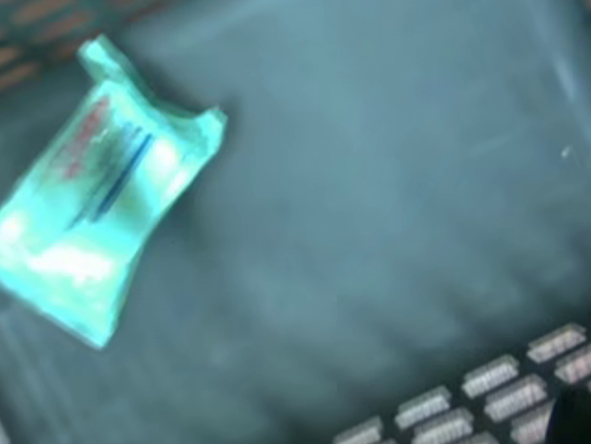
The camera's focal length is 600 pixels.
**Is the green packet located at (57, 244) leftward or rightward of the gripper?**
Left

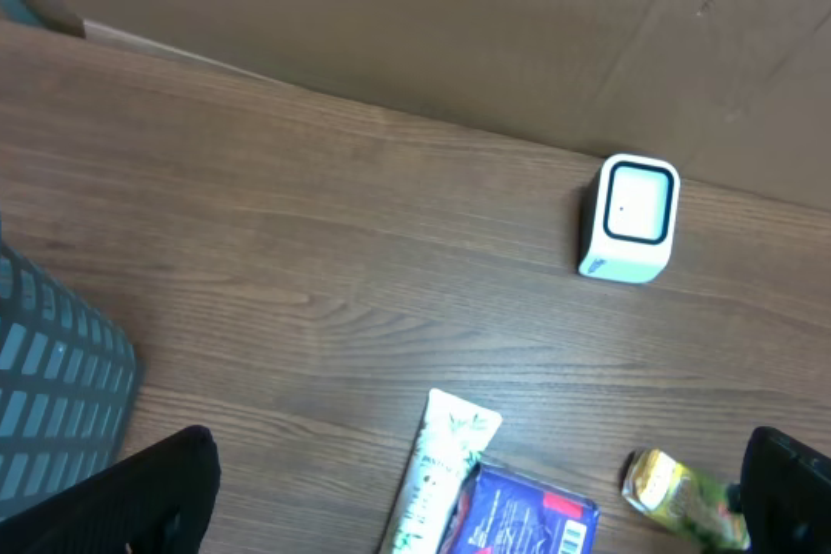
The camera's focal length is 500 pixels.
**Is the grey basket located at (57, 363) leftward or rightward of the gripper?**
Left

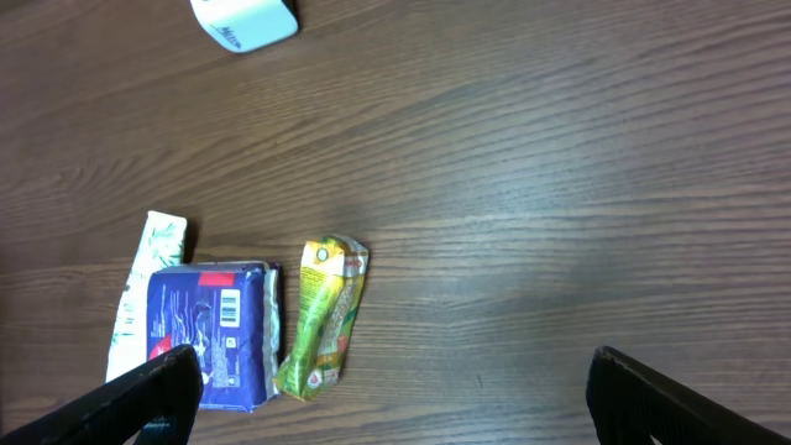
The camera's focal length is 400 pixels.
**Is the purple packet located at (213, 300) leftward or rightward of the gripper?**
Left

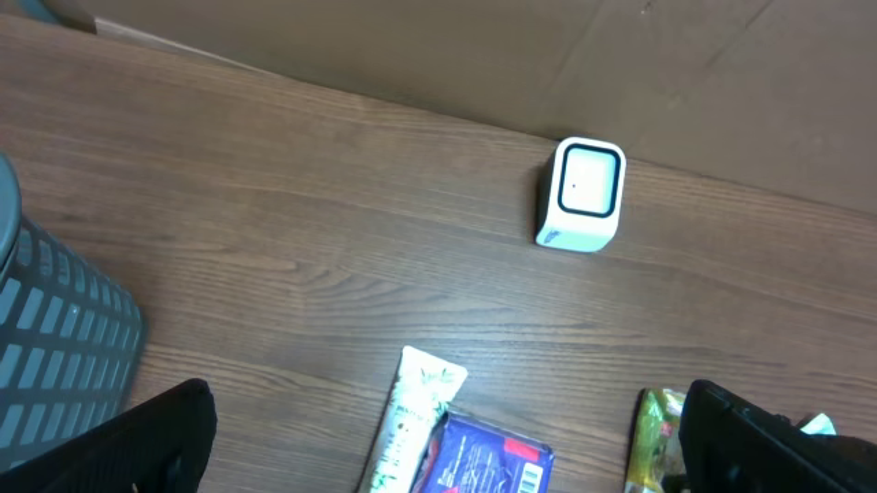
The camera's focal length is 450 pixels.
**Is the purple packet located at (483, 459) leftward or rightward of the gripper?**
Right

